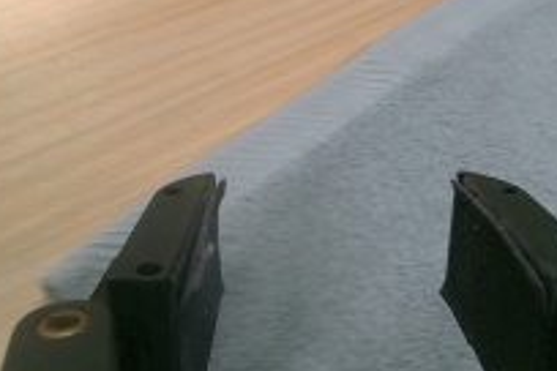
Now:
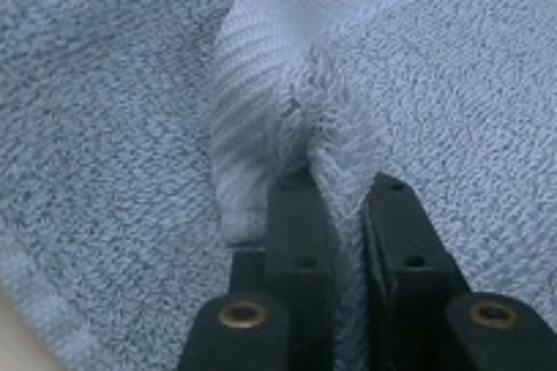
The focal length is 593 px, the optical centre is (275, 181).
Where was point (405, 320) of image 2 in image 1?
on the gripper
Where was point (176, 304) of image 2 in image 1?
out of view
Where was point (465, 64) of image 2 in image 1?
out of view
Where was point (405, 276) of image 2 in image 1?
on the gripper
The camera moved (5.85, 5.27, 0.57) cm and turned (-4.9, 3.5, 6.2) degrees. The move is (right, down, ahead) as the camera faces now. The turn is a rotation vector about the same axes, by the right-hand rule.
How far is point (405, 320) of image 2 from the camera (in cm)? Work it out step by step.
Match in image 1: it moves with the camera, so can't triangulate
Estimated depth ~ 7.5 cm
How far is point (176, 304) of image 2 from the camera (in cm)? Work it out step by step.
Match in image 1: out of view, so can't triangulate
Estimated depth ~ 9.4 cm
